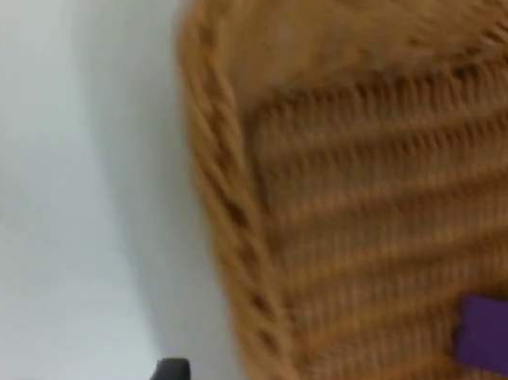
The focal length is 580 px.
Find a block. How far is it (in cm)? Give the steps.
Pixel: (481, 334)
Edge pixels: (481, 296), (481, 369)
Size in pixels = 369 - 296 = 73 px
Actual size ~ 3.1 cm
Depth = focal length * actual size / size in pixels = 580 * 3.1 / 73 = 24.6 cm
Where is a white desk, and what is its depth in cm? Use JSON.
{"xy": [12, 234], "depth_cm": 21.1}
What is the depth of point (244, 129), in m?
0.23
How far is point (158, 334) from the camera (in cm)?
22.7
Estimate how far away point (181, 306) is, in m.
0.23
